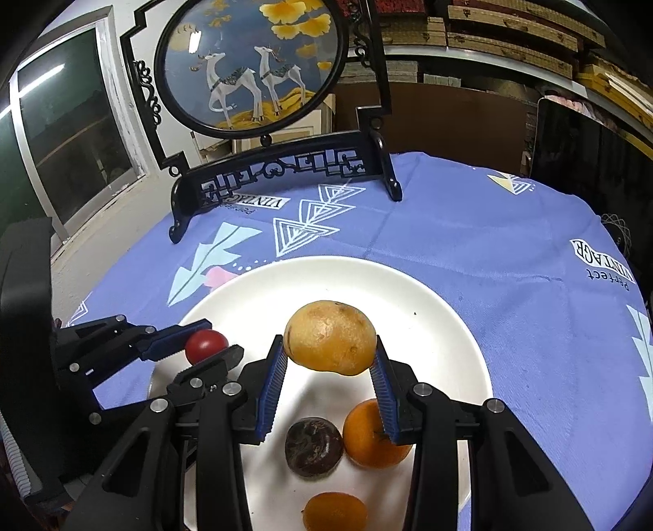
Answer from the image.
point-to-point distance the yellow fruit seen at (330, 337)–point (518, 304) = 8.3 inches
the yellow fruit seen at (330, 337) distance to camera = 3.8 inches
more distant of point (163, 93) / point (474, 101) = point (474, 101)
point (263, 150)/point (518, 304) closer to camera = point (518, 304)
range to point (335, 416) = 6.2 inches
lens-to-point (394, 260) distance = 10.4 inches
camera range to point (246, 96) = 11.4 inches
